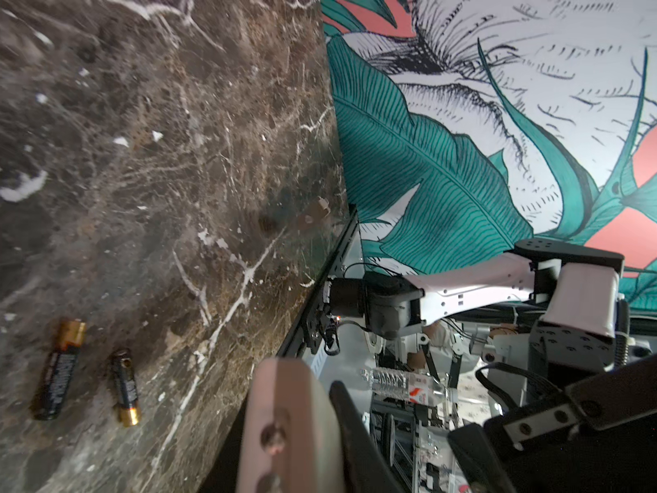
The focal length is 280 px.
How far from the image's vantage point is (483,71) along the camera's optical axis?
0.552 meters

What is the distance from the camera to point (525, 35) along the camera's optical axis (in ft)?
1.691

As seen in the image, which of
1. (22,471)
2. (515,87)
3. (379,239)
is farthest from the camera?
(379,239)

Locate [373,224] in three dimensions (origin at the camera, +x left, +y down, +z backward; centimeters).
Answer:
(-11.3, -5.6, -75.2)

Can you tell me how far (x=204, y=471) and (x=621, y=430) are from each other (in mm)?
276

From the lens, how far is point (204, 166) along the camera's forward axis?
0.227 m

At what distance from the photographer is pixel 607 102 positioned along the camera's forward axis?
0.530m

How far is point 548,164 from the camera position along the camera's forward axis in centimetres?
59.4

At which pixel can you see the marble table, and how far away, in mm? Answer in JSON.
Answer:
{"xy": [124, 171], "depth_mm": 160}

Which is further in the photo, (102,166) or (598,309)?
(598,309)

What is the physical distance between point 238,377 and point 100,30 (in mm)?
276

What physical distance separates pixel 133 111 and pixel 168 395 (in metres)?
0.187

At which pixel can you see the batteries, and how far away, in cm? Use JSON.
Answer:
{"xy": [59, 371], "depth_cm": 12.2}

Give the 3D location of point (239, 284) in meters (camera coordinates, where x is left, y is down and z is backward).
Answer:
(0.091, 0.036, -0.271)

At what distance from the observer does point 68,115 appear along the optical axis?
13.1 cm

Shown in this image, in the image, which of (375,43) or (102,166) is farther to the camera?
(375,43)

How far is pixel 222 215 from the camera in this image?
248mm

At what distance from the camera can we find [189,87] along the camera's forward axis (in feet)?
0.690

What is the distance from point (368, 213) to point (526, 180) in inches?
12.91
